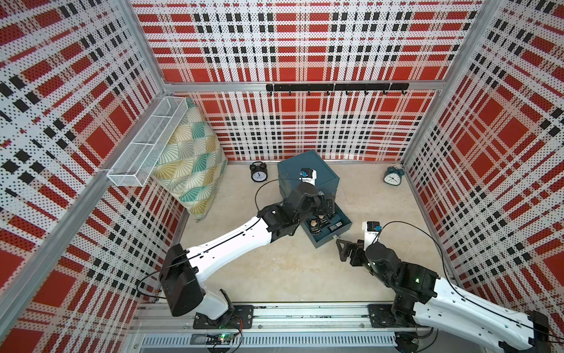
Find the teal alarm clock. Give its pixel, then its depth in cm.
(393, 175), 109.2 cm
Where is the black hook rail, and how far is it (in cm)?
(366, 87), 90.3 cm
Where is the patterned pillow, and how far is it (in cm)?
(190, 166), 86.9 cm
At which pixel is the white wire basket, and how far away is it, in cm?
(137, 162), 70.8 cm
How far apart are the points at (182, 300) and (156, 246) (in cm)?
59.4
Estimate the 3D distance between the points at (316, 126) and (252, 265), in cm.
73.4
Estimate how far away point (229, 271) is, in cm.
86.4
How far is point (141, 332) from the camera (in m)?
0.731
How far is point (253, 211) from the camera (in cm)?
103.6
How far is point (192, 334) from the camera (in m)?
0.724
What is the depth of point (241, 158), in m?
1.291
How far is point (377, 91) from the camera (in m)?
0.961
